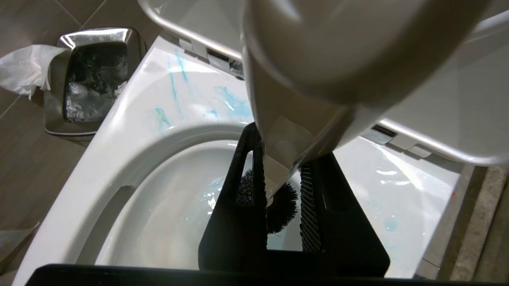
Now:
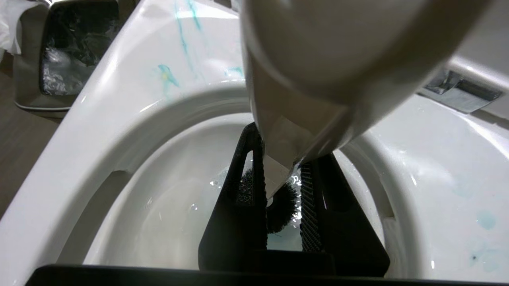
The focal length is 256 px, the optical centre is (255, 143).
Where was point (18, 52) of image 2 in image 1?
[48, 89]
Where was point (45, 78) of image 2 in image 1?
[68, 107]
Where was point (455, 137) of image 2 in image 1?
[372, 162]
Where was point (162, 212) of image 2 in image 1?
[160, 218]
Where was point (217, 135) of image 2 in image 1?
[203, 157]
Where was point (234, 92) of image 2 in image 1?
[211, 127]
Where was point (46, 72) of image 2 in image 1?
[69, 103]
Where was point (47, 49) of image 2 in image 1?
[70, 84]
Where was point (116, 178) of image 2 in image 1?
[123, 192]
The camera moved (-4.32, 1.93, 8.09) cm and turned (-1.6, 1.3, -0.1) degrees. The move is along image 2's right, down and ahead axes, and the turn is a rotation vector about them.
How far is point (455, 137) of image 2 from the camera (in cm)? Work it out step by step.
Same point in image 1: (372, 162)
Lens distortion: small
Corrected for the turn = (372, 162) rotated by (1.6, -1.3, 0.1) degrees = (365, 155)
Disparity in x = 365 - 455 = -90 px
Pixels from centre = 365 - 255 = 110 px
Depth = (focal length · move right - pixels from centre · move ahead) / disparity = (256 · (-4.32) - 110 · 8.09) / (-90) = (-1105.92 - 889.9) / (-90) = -1995.82 / (-90) = 22.2 cm
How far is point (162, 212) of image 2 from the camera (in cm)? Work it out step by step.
Same point in image 1: (160, 218)
Lens distortion: small
Corrected for the turn = (160, 218) rotated by (1.6, -1.3, 0.1) degrees = (154, 211)
Disparity in x = 154 - 162 = -8 px, too small to triangulate
Depth ≈ 32.4 cm
